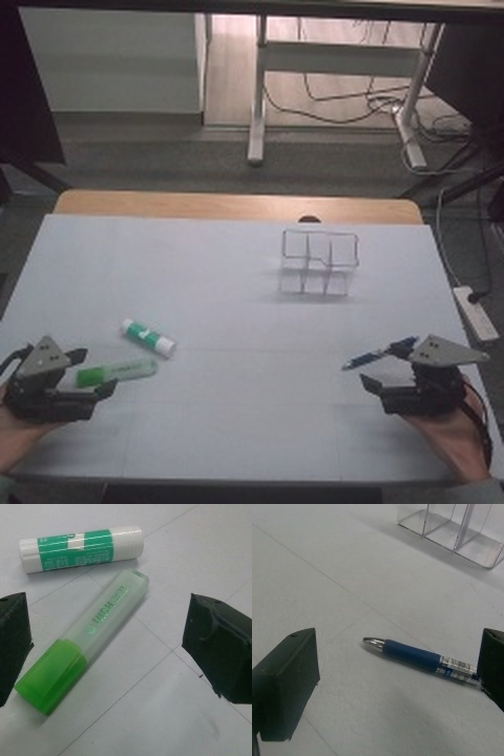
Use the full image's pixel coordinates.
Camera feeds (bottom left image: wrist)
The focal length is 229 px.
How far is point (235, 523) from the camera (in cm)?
22.6
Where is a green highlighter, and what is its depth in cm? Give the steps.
Position in the image: (84, 637)
Endpoints: (71, 624), (100, 651)
Apparent span = √((100 − 71)² + (651 − 624)²) = 40 px
Real span ≈ 2.5 cm
Distance = focal length × real span ÷ apparent span = 229 × 2.5 ÷ 40 = 14.3 cm
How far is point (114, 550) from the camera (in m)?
0.178
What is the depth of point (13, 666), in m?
0.092
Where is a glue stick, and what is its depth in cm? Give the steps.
Position in the image: (81, 548)
Endpoints: (20, 557), (143, 541)
Apparent span = √((143 − 20)² + (557 − 541)²) = 124 px
Real span ≈ 9.5 cm
Distance = focal length × real span ÷ apparent span = 229 × 9.5 ÷ 124 = 17.5 cm
